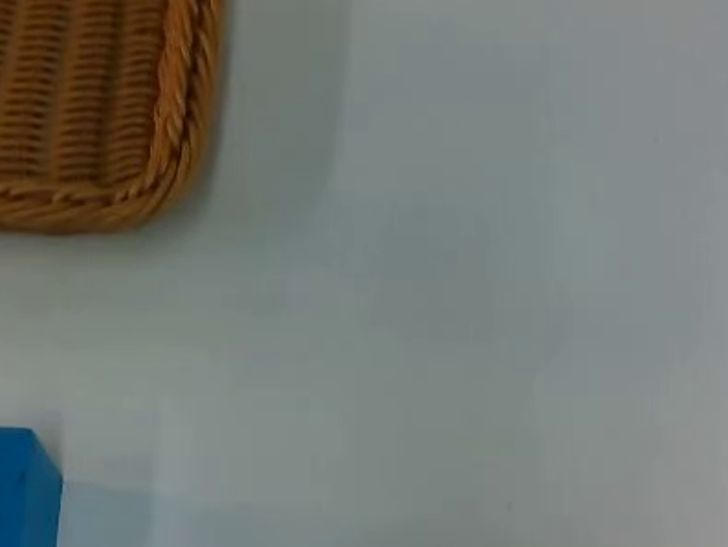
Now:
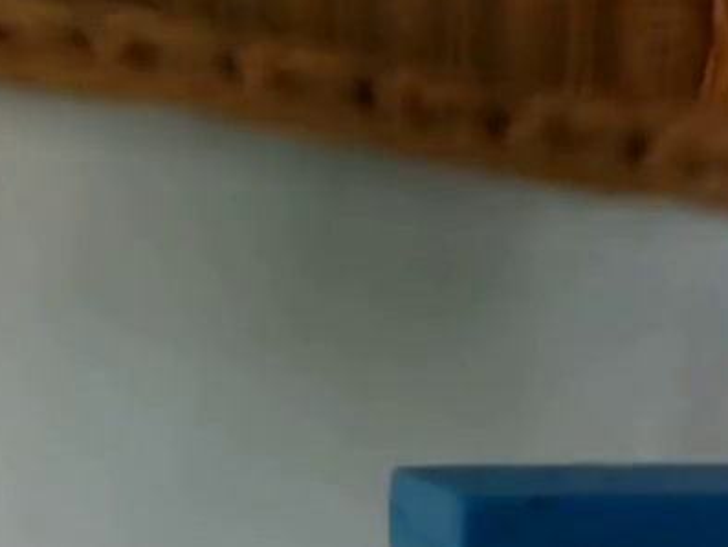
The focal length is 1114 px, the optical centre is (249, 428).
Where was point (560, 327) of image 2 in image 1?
[86, 313]
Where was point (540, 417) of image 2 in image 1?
[75, 362]
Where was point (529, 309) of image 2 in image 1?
[68, 305]
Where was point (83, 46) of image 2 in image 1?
out of view
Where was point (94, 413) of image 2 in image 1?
out of view
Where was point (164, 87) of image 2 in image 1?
out of view
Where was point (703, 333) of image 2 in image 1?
[165, 308]
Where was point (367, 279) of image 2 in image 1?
out of view
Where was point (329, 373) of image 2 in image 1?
out of view
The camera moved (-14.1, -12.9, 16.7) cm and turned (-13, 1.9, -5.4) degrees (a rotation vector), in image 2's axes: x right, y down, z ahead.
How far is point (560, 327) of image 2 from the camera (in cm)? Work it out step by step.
Match in image 1: (86, 313)
Lens distortion: small
With the camera's turn undone = (86, 313) rotated by (13, -1.9, 5.4) degrees = (63, 28)
Parallax in x = 63 - 560 = -497 px
Pixels from centre = 63 - 249 = -186 px
Depth = (focal length × move right - pixels from centre × move ahead) / parallax = (1114 × (-14.1) - (-186) × 16.7) / (-497) = (-15707.4 - (-3106.2)) / (-497) = -12601.2 / (-497) = 25.4 cm
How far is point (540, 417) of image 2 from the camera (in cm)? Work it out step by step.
Match in image 1: (75, 362)
Lens distortion: small
With the camera's turn undone = (75, 362) rotated by (13, -1.9, 5.4) degrees = (48, 80)
Parallax in x = 48 - 540 = -492 px
Pixels from centre = 48 - 249 = -201 px
Depth = (focal length × move right - pixels from centre × move ahead) / parallax = (1114 × (-14.1) - (-201) × 16.7) / (-492) = (-15707.4 - (-3356.7)) / (-492) = -12350.7 / (-492) = 25.1 cm
